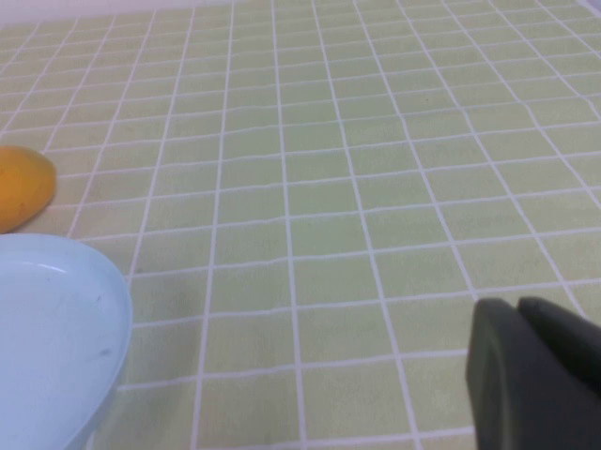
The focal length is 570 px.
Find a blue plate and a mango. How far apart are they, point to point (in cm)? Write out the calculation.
Blue plate: at (46, 329), depth: about 31.7 cm
Mango: at (21, 187), depth: about 38.2 cm
Difference across the image: about 9.5 cm
Depth difference = 38.2 - 31.7 = 6.5 cm
Straight-line distance = sqrt(difference across the image^2 + depth difference^2) = sqrt(9.5^2 + 6.5^2) = 11.5 cm
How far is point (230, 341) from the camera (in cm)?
31.0
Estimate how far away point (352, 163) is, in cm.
43.5
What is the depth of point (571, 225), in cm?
36.5
